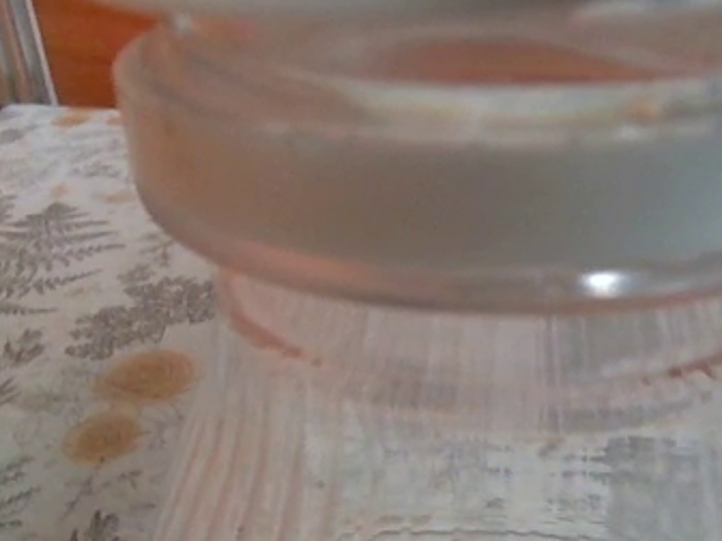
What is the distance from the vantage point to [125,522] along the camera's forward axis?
28.3 cm

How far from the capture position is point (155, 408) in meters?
0.341

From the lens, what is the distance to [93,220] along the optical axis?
1.701 ft

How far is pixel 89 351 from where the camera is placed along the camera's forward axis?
0.385 meters

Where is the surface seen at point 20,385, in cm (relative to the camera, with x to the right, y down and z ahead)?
(-14.0, 4.8, 36.3)

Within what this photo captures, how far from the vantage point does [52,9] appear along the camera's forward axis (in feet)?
2.520

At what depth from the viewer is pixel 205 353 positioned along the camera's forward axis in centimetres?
37.6

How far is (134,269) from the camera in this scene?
45.6 centimetres

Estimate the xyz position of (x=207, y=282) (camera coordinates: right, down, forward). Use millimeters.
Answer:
(-76, 7, 436)

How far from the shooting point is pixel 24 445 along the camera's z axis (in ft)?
1.067

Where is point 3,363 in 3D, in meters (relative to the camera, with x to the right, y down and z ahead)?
(-0.154, 0.041, 0.380)

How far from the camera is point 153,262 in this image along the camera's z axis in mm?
460
